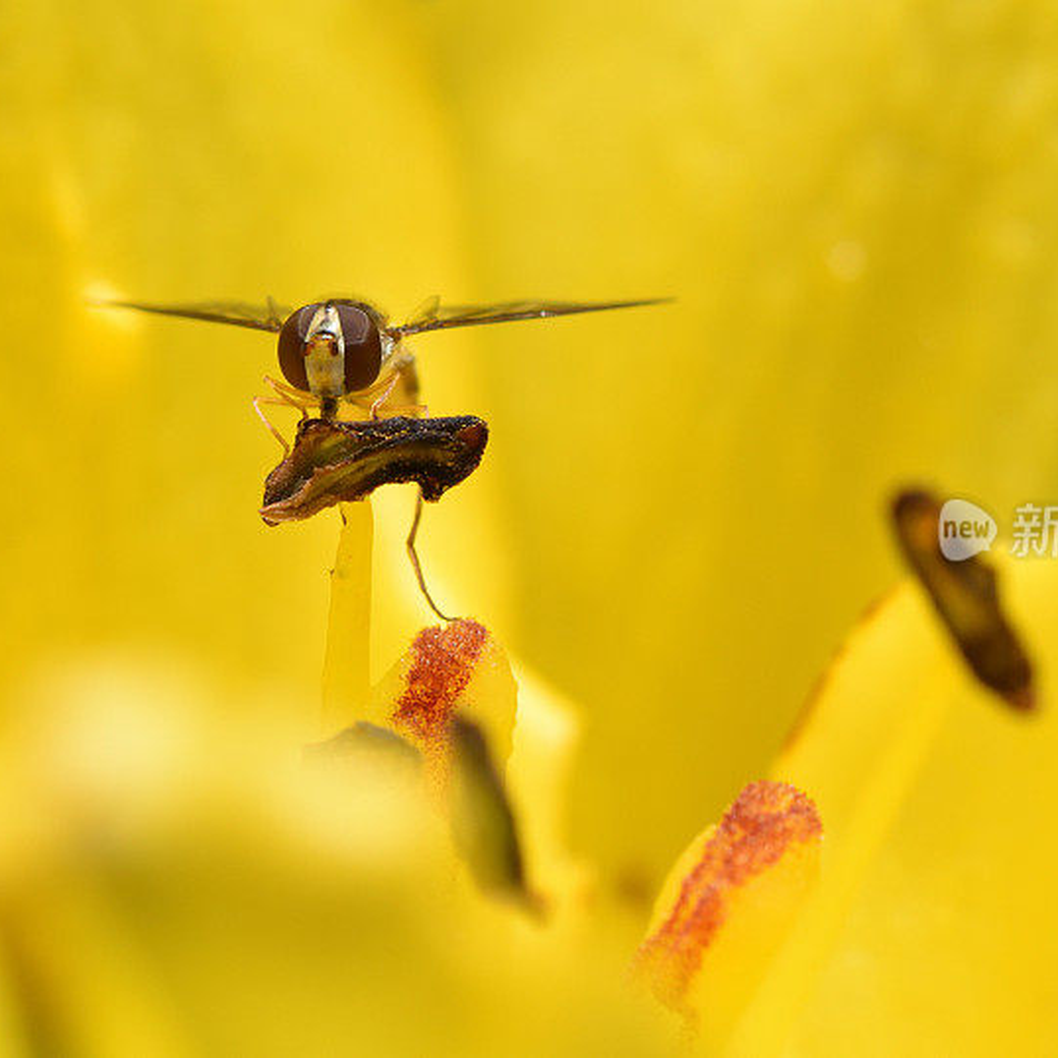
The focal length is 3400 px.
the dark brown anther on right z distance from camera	11 cm
